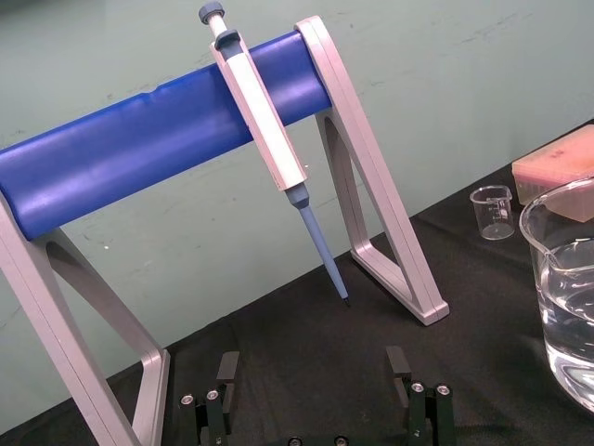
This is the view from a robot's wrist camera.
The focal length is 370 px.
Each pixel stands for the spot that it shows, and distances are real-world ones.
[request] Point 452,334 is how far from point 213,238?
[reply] around 49.5 centimeters
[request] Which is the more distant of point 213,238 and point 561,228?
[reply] point 213,238
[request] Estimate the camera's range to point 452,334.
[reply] around 28.8 centimeters
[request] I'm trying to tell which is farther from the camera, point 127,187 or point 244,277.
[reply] point 244,277
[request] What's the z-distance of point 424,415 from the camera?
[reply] around 12.9 centimeters
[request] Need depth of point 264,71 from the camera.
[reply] around 28.2 centimeters
